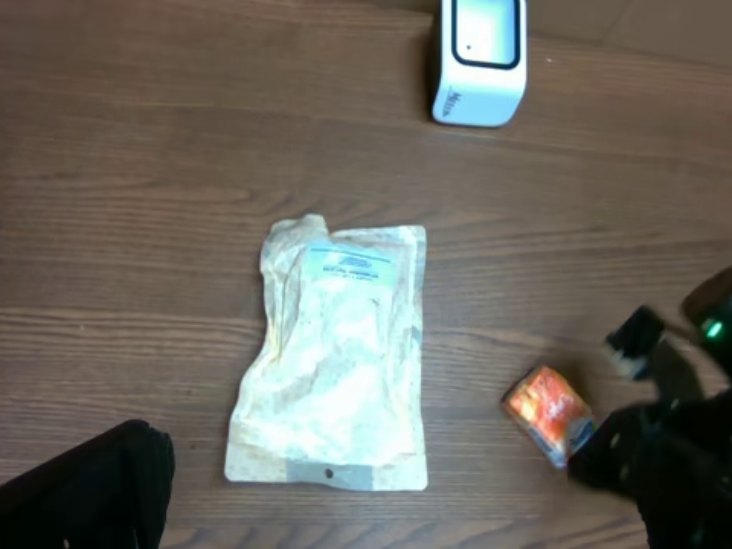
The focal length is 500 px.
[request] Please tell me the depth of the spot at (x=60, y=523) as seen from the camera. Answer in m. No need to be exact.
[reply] Roughly 0.07 m.
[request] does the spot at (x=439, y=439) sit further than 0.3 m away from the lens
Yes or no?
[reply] yes
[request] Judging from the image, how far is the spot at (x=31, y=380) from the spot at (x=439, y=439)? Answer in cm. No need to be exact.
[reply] About 32 cm apart.
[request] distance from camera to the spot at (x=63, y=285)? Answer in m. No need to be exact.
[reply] Roughly 0.42 m.
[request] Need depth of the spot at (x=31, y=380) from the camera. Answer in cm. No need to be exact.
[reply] It's roughly 39 cm from the lens.
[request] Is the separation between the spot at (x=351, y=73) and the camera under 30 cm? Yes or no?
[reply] no
